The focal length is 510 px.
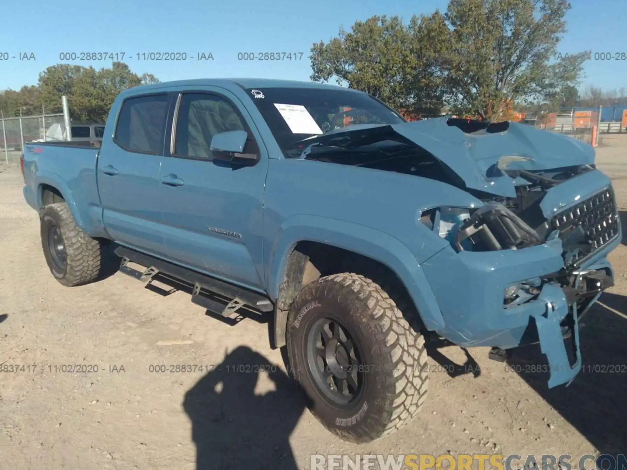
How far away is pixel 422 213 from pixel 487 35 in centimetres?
1971

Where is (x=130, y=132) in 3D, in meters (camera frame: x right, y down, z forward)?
(-1.63, -0.91, 4.55)

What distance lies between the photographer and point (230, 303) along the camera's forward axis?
11.6 ft

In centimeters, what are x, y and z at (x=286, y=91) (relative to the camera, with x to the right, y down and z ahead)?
(-20, -107, 379)

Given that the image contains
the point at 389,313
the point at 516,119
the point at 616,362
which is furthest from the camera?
the point at 516,119

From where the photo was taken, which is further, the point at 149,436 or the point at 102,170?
the point at 102,170

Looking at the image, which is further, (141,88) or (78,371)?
(141,88)

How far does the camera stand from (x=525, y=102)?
22202mm

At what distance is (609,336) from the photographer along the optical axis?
12.9ft

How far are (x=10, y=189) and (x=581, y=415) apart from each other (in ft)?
47.9

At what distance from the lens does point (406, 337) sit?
8.56 ft

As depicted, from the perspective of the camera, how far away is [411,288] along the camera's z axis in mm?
2443

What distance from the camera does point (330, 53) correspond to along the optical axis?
1019 inches

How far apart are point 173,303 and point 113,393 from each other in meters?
1.69

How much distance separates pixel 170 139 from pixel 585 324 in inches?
141

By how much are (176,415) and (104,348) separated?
1249 mm

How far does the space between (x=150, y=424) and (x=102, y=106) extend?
35017 millimetres

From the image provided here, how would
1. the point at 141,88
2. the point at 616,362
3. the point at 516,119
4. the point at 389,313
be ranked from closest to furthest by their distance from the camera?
the point at 389,313 < the point at 616,362 < the point at 141,88 < the point at 516,119

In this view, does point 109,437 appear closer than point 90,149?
Yes

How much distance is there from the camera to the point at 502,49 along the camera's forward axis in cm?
2046

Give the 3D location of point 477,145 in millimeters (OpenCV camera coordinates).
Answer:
(924, -507, 2862)

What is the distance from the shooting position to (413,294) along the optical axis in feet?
8.03

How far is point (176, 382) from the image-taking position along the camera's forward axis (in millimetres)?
3589
